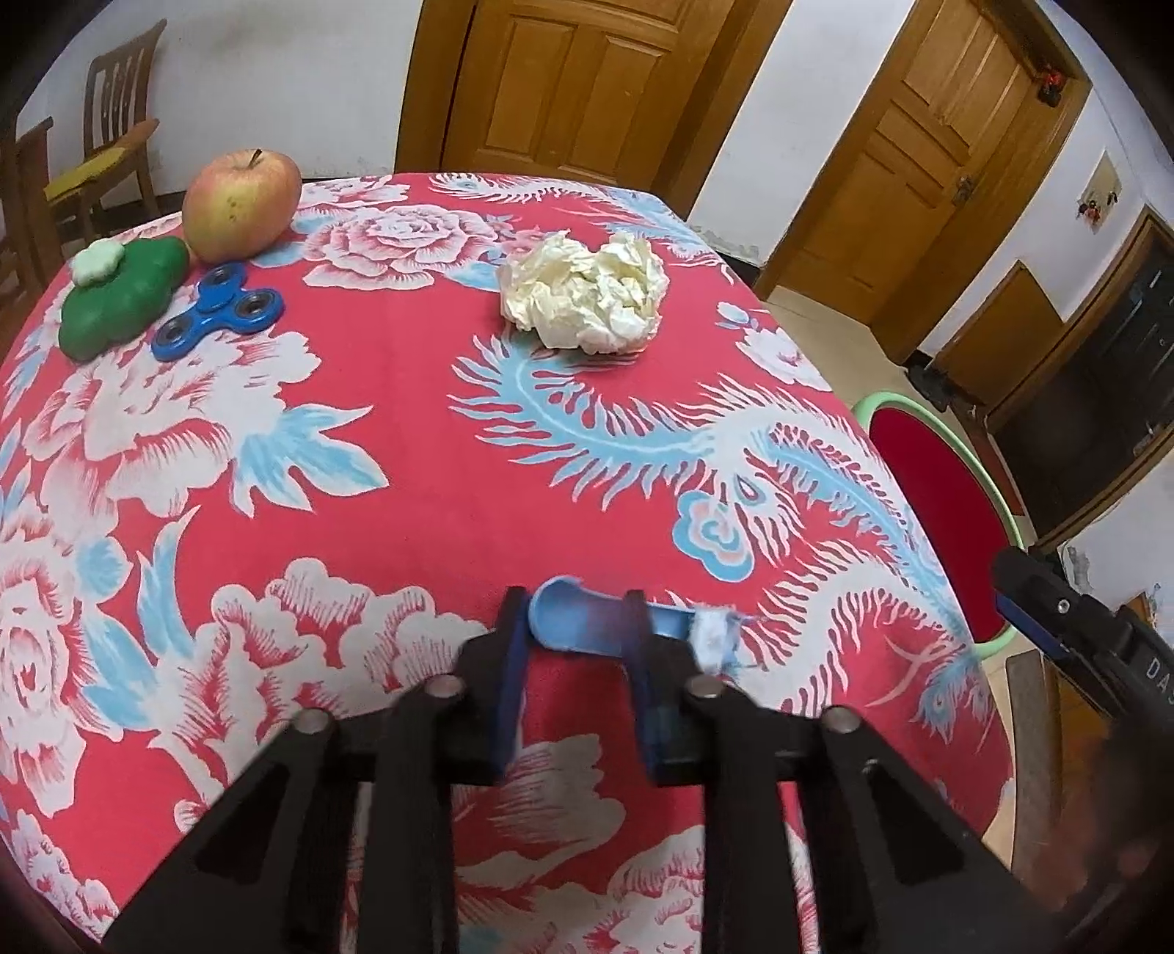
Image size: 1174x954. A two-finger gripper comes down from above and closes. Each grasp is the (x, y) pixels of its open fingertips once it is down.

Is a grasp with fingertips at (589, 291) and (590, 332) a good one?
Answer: No

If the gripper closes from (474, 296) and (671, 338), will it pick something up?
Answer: Yes

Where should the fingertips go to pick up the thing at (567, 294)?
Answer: [[478, 276], [668, 335]]

